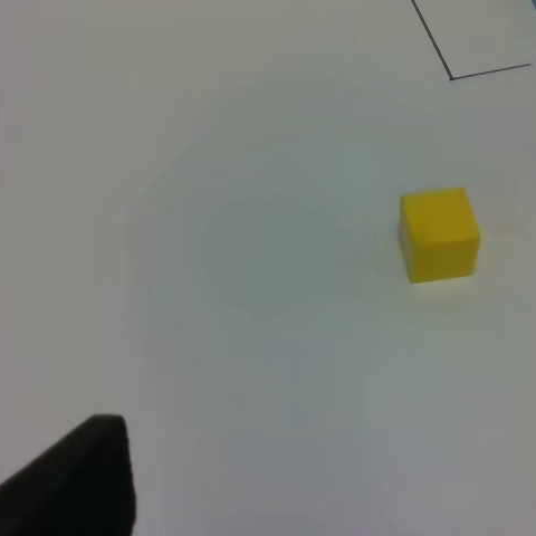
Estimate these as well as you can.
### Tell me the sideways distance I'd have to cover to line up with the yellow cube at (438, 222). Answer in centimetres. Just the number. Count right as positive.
5.5

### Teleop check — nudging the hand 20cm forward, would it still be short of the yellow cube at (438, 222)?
yes

